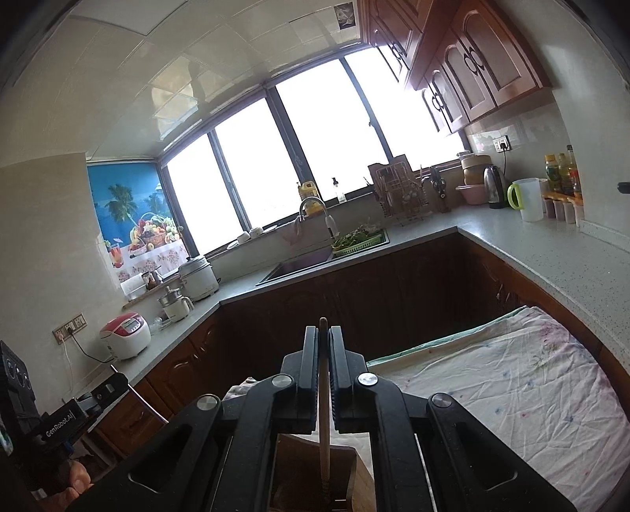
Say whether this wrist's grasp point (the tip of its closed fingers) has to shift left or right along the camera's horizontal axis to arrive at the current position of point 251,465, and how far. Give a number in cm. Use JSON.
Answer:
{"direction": "left", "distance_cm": 1.7}

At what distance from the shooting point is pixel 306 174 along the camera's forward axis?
1.784 metres

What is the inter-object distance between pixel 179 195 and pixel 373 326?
2161 mm

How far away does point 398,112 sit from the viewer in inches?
58.91

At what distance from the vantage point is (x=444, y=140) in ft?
4.823

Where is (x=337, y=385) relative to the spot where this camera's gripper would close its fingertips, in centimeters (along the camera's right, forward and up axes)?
(0.5, -5.1, -0.4)

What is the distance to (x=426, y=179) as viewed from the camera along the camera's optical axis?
1.318m

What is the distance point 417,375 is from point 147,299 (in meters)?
1.756

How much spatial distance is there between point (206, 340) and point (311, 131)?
1659 millimetres

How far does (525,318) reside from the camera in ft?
1.186

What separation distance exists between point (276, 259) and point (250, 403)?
1816mm

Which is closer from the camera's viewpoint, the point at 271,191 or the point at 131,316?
the point at 131,316

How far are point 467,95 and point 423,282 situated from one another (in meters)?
0.967

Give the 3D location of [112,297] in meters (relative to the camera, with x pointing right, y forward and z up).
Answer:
(-1.367, 1.157, -0.180)

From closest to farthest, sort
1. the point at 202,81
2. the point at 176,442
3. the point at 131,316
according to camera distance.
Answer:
1. the point at 176,442
2. the point at 131,316
3. the point at 202,81

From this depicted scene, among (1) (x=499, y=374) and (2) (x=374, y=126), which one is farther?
(2) (x=374, y=126)

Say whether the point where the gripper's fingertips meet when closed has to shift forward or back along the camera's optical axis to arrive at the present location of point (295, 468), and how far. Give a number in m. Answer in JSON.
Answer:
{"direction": "forward", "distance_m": 0.064}

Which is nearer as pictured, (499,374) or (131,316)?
(499,374)

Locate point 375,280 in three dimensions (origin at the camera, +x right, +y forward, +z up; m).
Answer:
(0.276, 1.185, -0.049)

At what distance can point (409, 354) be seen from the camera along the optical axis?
450 mm

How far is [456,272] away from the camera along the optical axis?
1.078 m

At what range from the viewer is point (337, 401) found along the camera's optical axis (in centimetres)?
7.3

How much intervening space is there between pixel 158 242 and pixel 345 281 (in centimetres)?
169.5

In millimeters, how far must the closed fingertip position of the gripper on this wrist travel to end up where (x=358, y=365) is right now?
41

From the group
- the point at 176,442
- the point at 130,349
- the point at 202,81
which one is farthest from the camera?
the point at 202,81

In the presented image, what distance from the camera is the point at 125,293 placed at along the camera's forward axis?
4.170ft

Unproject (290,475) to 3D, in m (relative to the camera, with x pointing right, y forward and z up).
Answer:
(-0.032, 0.189, -0.219)
